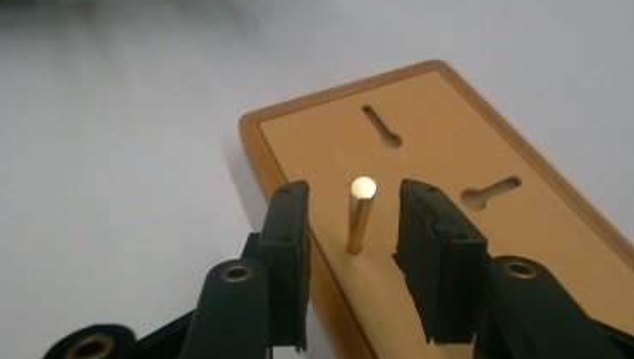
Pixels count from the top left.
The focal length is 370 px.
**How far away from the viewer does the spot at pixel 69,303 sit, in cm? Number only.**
14.9

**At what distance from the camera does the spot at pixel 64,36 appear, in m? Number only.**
0.245

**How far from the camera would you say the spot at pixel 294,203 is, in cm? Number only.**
9.1

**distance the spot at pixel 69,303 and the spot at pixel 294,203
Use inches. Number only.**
4.6

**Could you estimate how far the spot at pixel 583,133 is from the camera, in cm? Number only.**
20.8

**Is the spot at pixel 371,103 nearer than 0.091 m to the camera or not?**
no

